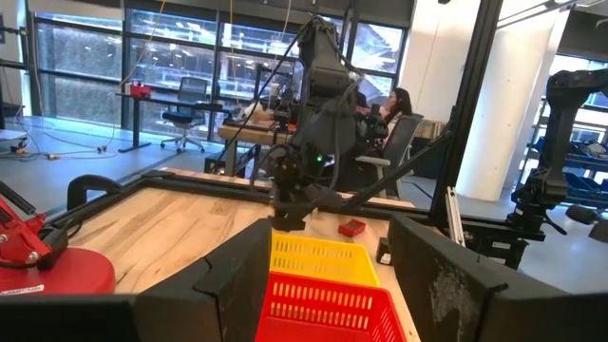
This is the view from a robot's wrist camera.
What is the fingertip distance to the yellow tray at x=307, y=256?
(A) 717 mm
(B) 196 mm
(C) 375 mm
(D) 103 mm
(C) 375 mm
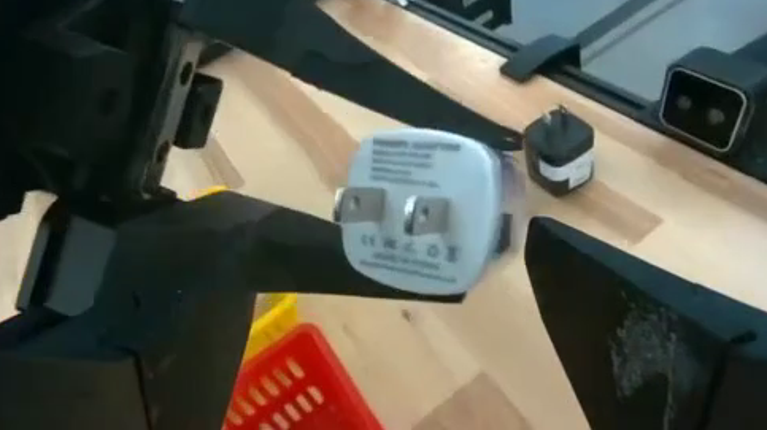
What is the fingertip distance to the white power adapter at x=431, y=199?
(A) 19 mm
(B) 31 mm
(A) 19 mm
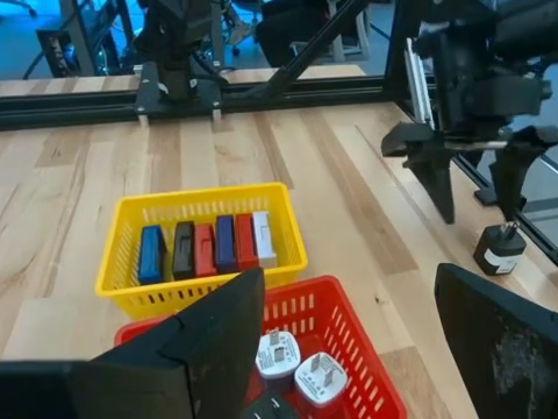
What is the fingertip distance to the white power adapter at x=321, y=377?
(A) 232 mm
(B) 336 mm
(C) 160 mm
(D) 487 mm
(C) 160 mm
